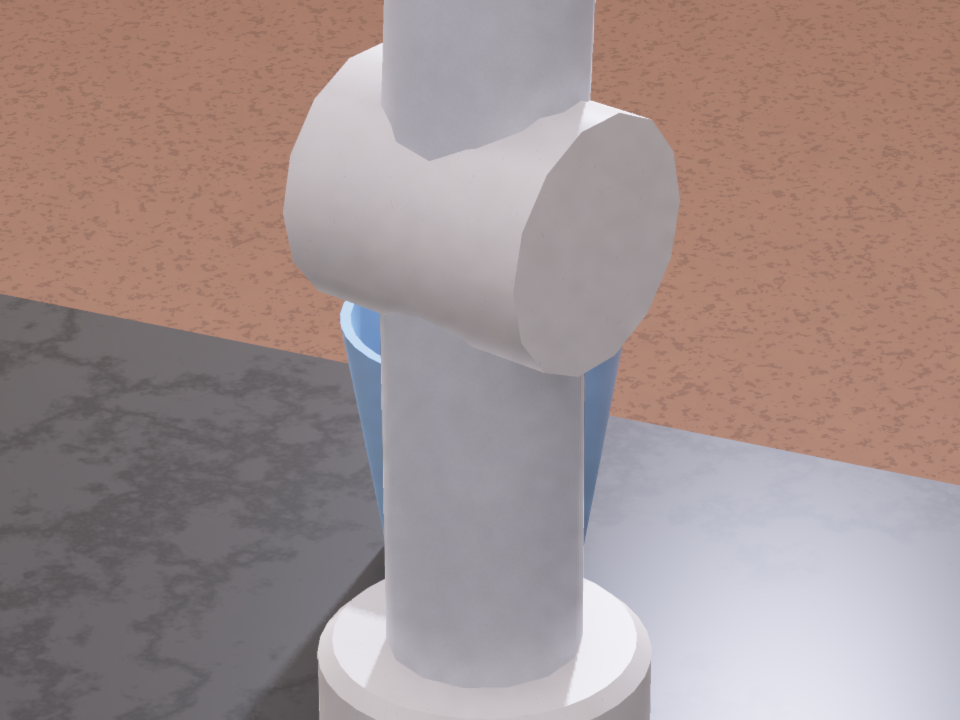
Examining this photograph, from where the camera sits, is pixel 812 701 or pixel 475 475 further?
pixel 812 701

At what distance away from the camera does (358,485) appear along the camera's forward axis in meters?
1.196

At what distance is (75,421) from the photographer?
48.54 inches

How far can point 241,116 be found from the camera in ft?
11.810

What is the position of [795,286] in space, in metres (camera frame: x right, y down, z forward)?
(0.264, -0.062, 3.283)

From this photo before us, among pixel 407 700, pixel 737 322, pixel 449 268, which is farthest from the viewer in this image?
pixel 737 322

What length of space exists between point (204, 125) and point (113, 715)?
2525 millimetres

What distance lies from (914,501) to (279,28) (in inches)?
104.12

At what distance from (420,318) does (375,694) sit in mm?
107

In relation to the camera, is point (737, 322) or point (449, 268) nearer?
point (449, 268)

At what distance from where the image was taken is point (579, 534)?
1030 mm

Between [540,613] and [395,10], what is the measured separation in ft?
0.554

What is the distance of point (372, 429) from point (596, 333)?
0.154 metres

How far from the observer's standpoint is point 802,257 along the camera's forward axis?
10.931ft

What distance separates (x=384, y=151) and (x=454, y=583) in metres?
0.119

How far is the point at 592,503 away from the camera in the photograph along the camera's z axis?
46.65 inches

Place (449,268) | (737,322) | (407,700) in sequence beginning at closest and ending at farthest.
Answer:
(449,268) < (407,700) < (737,322)

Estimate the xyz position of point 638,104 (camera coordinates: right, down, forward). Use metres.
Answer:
(0.146, -0.236, 3.619)

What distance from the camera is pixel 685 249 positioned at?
131.77 inches

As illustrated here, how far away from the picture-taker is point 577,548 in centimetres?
102.9

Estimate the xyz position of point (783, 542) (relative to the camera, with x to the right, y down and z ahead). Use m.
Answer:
(0.090, 0.054, 1.164)

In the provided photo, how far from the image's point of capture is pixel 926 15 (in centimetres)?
380.5

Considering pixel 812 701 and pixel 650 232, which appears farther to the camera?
pixel 812 701
